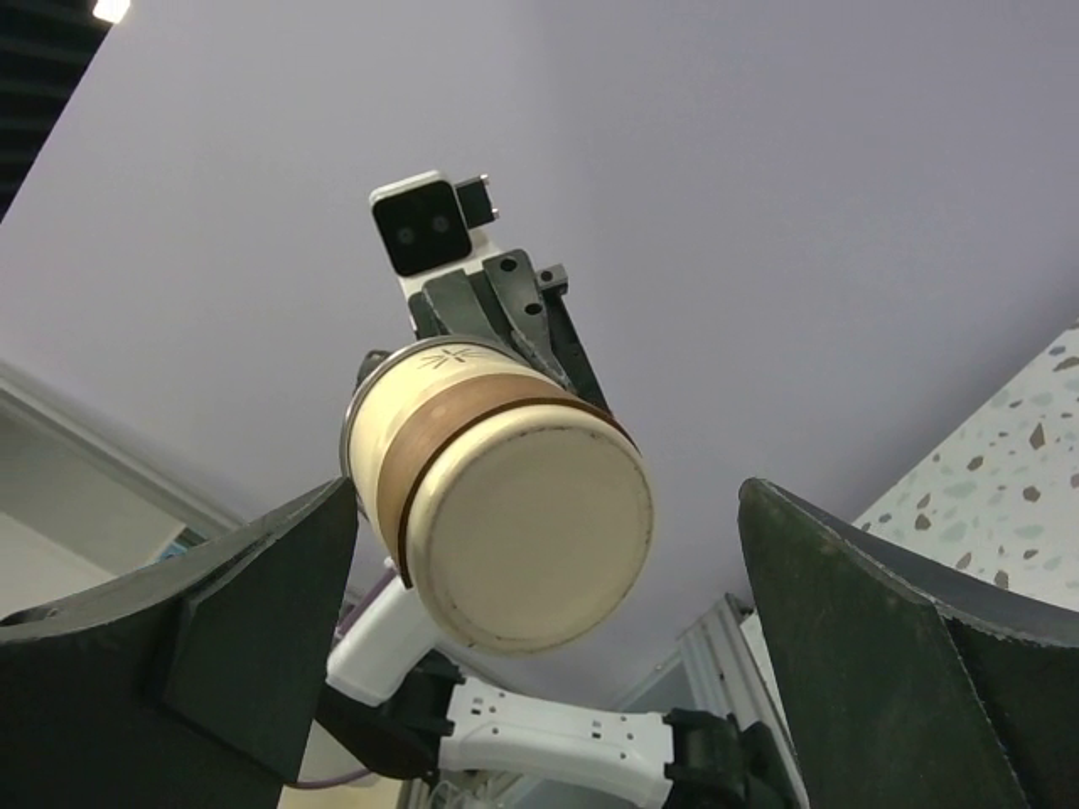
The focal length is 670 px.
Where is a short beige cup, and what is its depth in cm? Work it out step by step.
Pixel: (503, 489)
Edge pixels: (398, 565), (597, 409)
Size in pixels = sqrt((597 - 398)**2 + (565 - 409)**2) = 253 px
Physical size ~ 5.9 cm
Distance from the camera = focal length * physical size / size in pixels = 670 * 5.9 / 253 = 15.6 cm
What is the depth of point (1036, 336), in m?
0.723
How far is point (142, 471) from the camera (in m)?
0.754
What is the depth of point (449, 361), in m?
0.192
